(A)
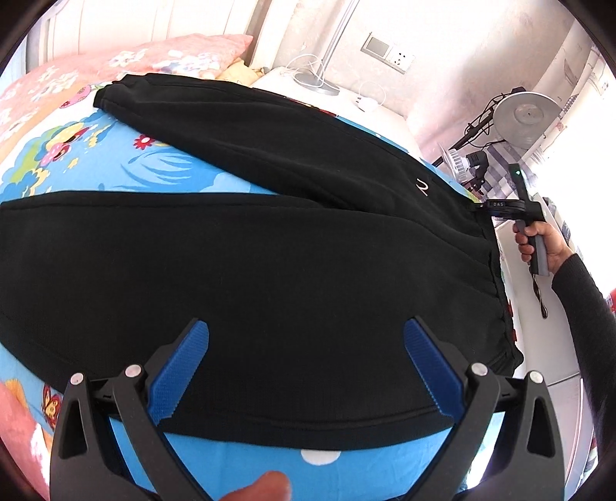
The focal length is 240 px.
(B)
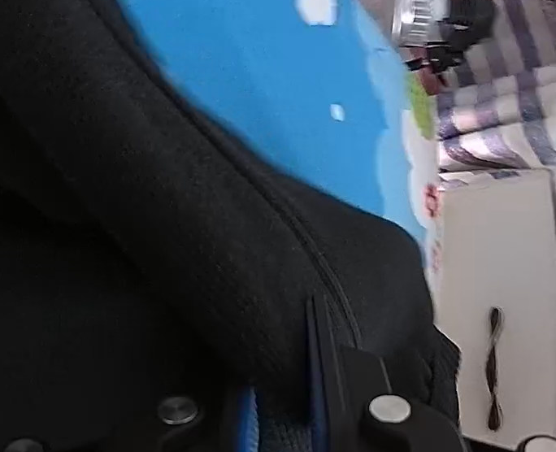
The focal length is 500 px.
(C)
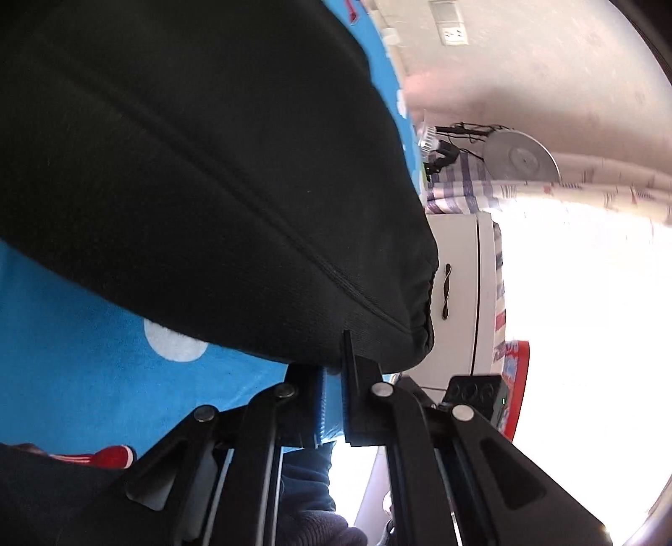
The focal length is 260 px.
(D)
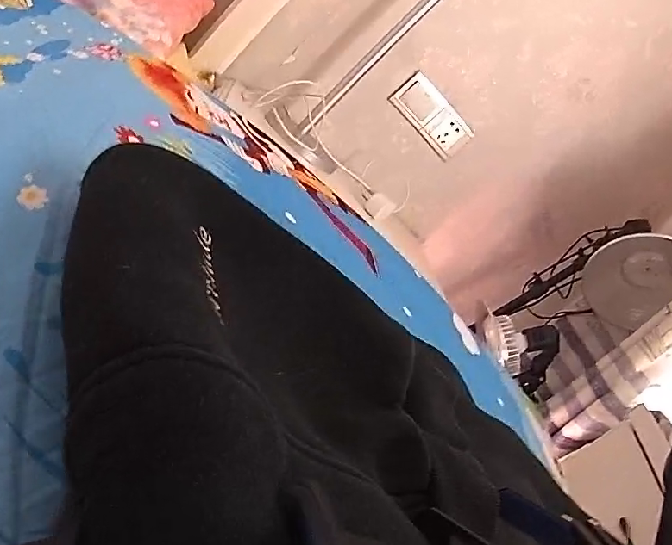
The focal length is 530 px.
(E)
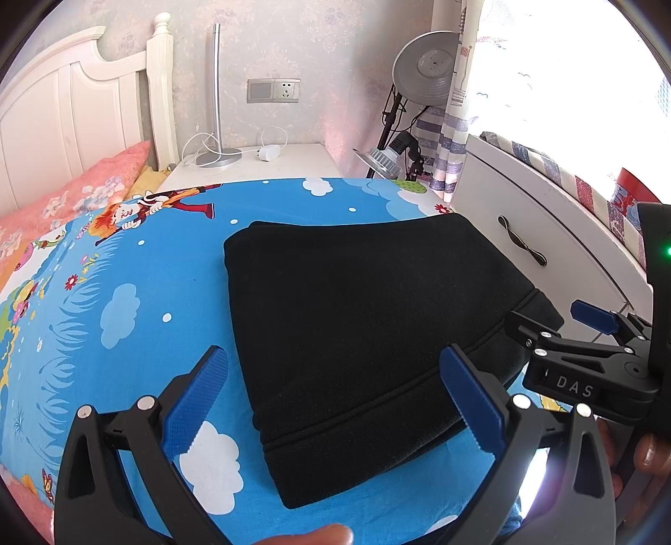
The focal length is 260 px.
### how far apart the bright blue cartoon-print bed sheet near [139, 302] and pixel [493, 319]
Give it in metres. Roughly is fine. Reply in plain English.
The Euclidean distance from the bright blue cartoon-print bed sheet near [139, 302] to pixel [493, 319] measures 0.40 m.

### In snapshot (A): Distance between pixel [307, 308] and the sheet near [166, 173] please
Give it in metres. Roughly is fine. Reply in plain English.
Pixel [307, 308] and the sheet near [166, 173] are 0.21 m apart.

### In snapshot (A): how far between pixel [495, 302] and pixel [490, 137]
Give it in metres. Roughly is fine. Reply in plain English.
The 3D distance between pixel [495, 302] and pixel [490, 137] comes to 0.68 m.

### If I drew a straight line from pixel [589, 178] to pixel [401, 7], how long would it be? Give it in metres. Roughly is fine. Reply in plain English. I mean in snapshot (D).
The direct distance between pixel [589, 178] and pixel [401, 7] works out to 0.55 m.

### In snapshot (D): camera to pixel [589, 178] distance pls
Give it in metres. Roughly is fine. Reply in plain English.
The depth of pixel [589, 178] is 1.10 m.

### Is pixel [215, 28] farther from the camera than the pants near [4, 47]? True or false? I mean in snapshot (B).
true

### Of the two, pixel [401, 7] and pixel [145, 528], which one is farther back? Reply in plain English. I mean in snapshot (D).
Of pixel [401, 7] and pixel [145, 528], the more distant from the viewpoint is pixel [401, 7].

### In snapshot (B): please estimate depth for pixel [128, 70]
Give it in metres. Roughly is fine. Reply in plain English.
The depth of pixel [128, 70] is 0.12 m.

